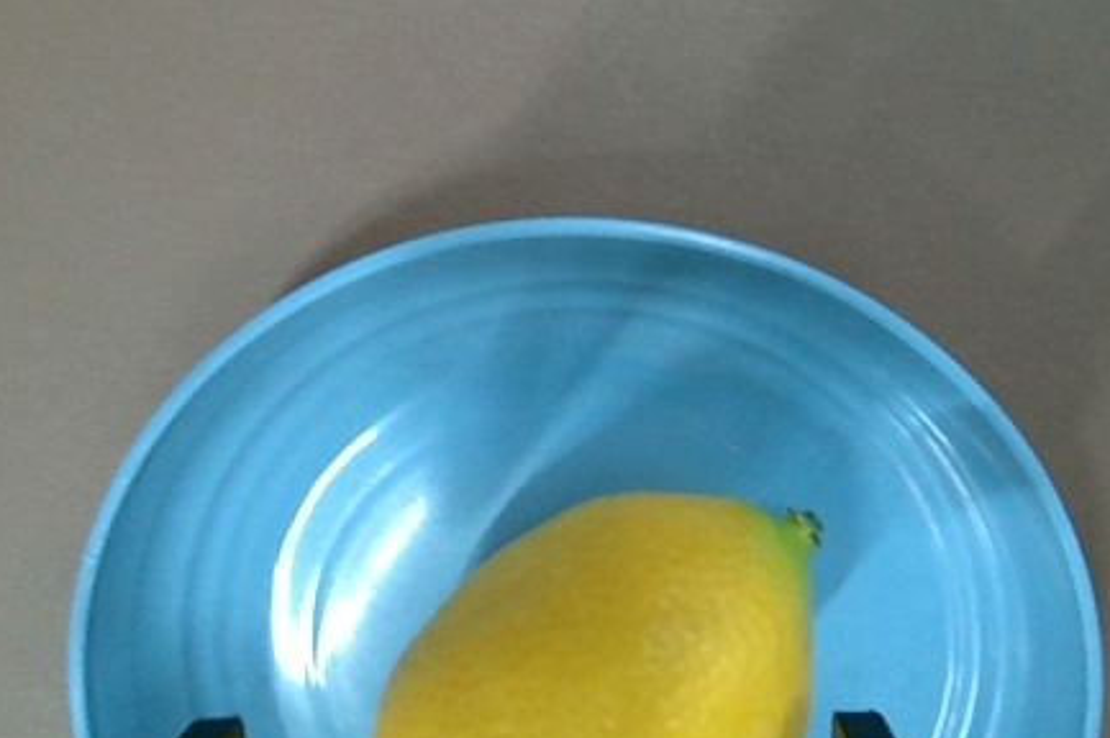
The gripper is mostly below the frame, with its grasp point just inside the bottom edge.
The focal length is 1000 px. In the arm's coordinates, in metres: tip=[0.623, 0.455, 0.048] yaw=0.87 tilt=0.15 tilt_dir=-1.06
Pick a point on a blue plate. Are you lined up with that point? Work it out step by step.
Blue plate: at (467, 383)
Spot straight below the gripper: (543, 728)
Error right in the picture ≈ -0.016 m
Error up in the picture ≈ 0.049 m
Picture right, in the arm's axes = (cos(yaw), sin(yaw)) = (cos(0.87), sin(0.87)) = (0.645, 0.764)
Picture up, in the arm's axes = (-sin(yaw), cos(yaw)) = (-0.764, 0.645)
Move = error right × picture right + error up × picture up = -0.016 × (0.645, 0.764) + 0.049 × (-0.764, 0.645) = (-0.048, 0.019) m
New position = tip + move = (0.623, 0.455) + (-0.048, 0.019) = (0.575, 0.474) m
Length of the move = √((-0.048)² + 0.019²) = 0.052 m
Lined up (within 0.02 m)? 0.052 ≥ 0.02, so no
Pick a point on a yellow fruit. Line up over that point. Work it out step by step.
Yellow fruit: at (593, 721)
Spot straight below the gripper: (543, 728)
Error right in the picture ≈ 0.009 m
Error up in the picture ≈ 0.008 m
Picture right, in the arm's axes = (cos(yaw), sin(yaw)) = (cos(0.87), sin(0.87)) = (0.645, 0.764)
Picture up, in the arm's axes = (-sin(yaw), cos(yaw)) = (-0.764, 0.645)
Move = error right × picture right + error up × picture up = 0.009 × (0.645, 0.764) + 0.008 × (-0.764, 0.645) = (0.000, 0.012) m
New position = tip + move = (0.623, 0.455) + (0.000, 0.012) = (0.623, 0.467) m
Length of the move = √(0.000² + 0.012²) = 0.012 m
Lined up already (within 0.02 m)? 0.012 < 0.02, so yes
